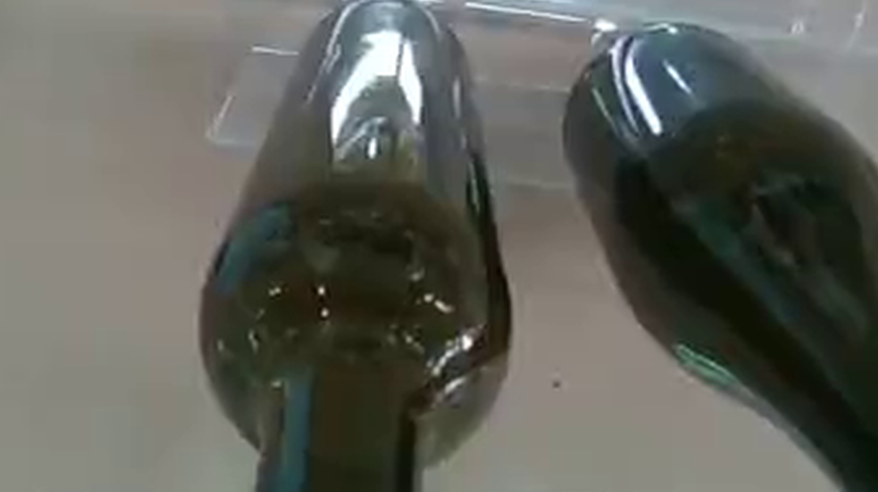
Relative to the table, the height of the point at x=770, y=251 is 0.316 m.
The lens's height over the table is 0.555 m.
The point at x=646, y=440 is 0.000 m above the table.
